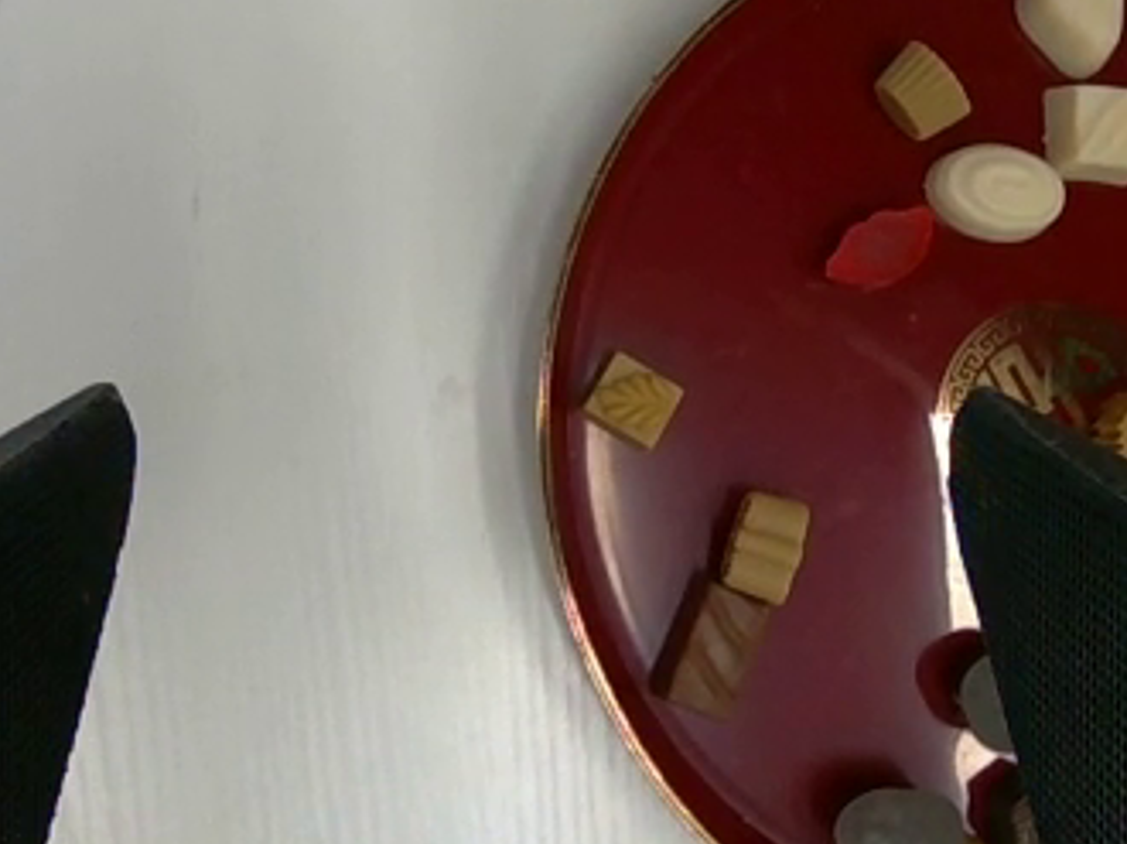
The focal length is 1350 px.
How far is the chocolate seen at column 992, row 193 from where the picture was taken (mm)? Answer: 373 mm
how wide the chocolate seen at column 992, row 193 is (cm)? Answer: 3 cm
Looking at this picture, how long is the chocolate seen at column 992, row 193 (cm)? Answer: 4 cm
